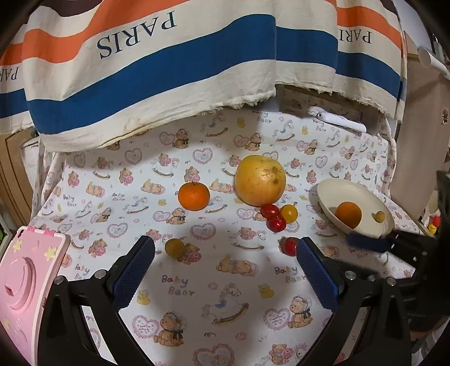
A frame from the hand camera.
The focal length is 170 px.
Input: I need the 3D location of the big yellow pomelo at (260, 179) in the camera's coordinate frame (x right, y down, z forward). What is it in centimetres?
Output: (5.4, -1.2, 25.3)
